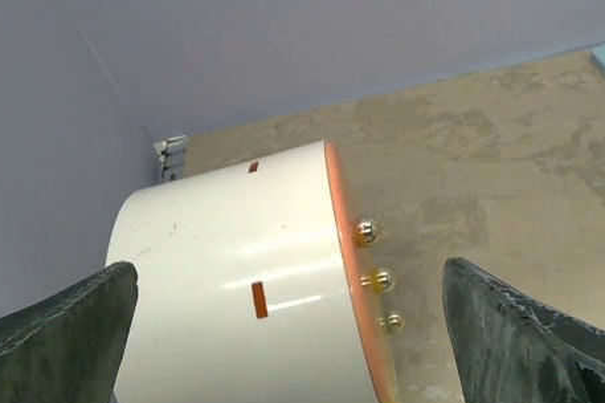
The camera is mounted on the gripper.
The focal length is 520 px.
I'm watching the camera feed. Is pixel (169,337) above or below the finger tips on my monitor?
Below.
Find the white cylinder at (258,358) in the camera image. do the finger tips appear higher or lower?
Higher.
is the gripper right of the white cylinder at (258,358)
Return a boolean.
True
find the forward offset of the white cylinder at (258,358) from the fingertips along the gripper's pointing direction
5.1 centimetres.
